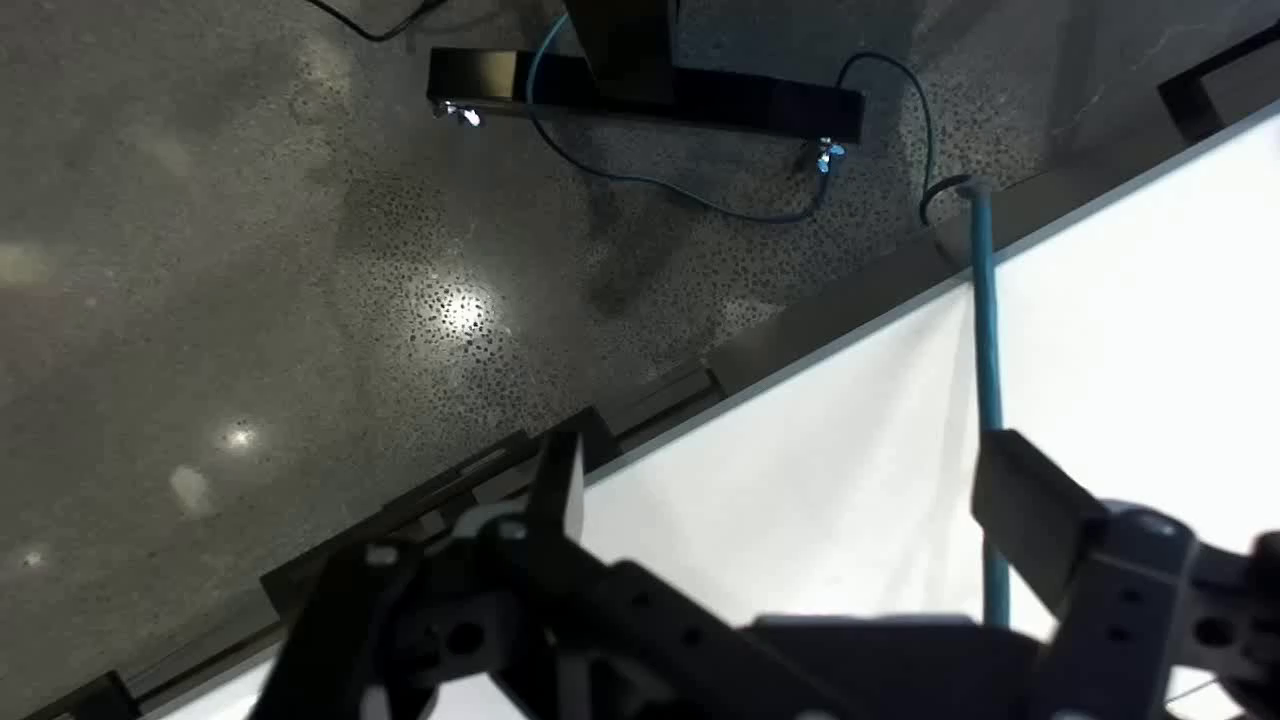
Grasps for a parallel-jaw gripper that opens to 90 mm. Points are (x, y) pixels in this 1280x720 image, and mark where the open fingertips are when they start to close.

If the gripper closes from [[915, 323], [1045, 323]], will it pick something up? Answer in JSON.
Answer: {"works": true}

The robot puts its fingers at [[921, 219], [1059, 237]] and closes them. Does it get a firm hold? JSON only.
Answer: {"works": false, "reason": "misses"}

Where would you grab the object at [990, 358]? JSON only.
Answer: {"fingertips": [[943, 334], [1016, 334]]}

